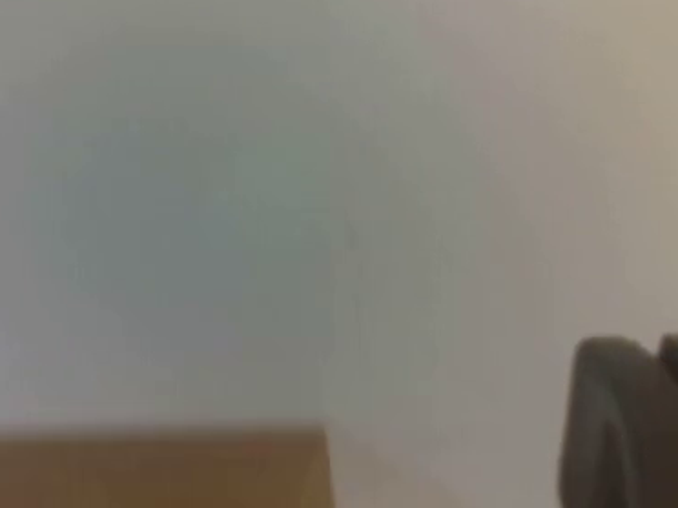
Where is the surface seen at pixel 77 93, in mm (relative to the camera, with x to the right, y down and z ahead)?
(-150, -92, 619)

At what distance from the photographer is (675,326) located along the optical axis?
63.9cm

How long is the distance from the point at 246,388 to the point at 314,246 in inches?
4.03

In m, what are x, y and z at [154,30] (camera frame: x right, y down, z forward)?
(-0.103, -0.126, 0.605)

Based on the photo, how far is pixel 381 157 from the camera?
2.031 ft

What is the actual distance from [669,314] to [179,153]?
0.288 m

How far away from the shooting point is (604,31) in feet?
1.932

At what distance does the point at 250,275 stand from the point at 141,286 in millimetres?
67

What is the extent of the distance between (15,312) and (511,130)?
1.035 feet

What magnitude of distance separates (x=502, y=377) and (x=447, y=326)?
4.4cm

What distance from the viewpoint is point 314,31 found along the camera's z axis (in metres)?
0.600

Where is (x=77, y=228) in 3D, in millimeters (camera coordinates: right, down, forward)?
(-156, -15, 645)

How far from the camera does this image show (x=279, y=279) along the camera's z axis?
64.7 centimetres

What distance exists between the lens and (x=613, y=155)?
61.0 cm

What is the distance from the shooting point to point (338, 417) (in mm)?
676

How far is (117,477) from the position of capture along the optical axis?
660 mm

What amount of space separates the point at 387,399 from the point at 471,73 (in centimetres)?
20.2

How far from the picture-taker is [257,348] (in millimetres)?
664
